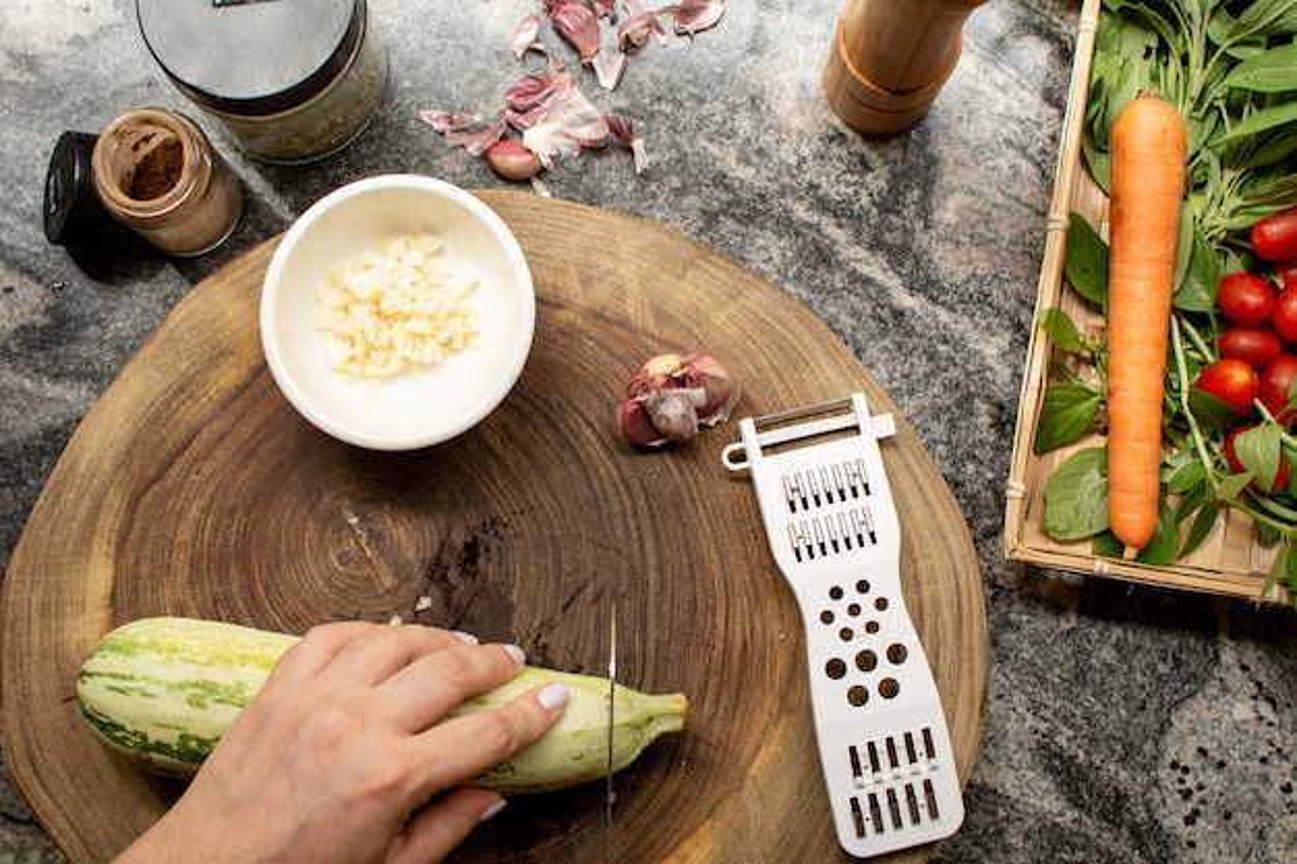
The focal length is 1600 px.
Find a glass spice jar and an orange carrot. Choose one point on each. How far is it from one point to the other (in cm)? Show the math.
Glass spice jar: pixel (166, 181), depth ≈ 69.7 cm
Orange carrot: pixel (1142, 307), depth ≈ 67.4 cm
Gap in the image plane ≈ 42.2 cm
Depth gap = 69.7 − 67.4 = 2.3 cm
Straight-line distance = √(gap in the image plane² + depth gap²) = √(42.2² + 2.3²) = 42.3 cm
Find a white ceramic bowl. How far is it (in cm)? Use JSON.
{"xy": [417, 386], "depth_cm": 64.7}
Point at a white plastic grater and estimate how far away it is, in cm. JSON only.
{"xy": [854, 622], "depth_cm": 62.2}
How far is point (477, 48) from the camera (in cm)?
76.8
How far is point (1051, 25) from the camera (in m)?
0.777
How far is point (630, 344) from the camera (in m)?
0.649
